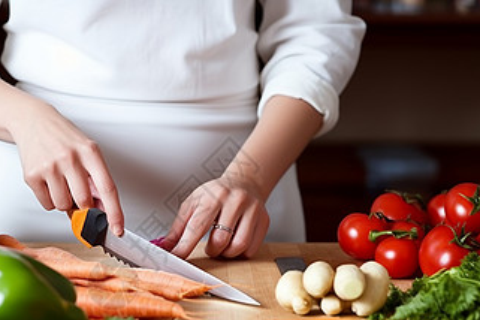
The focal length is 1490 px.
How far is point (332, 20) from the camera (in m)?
1.613
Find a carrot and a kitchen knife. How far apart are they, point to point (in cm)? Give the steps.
Carrot: at (59, 259), depth ≈ 136.5 cm
Kitchen knife: at (145, 253), depth ≈ 138.2 cm
Gap in the image plane ≈ 7.9 cm
Depth gap = 138.2 − 136.5 = 1.7 cm
Total distance = √(gap in the image plane² + depth gap²) = √(7.9² + 1.7²) = 8.1 cm
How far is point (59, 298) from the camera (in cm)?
113.1
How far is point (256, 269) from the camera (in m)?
1.418
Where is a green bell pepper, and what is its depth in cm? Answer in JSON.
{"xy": [11, 301], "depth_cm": 109.8}
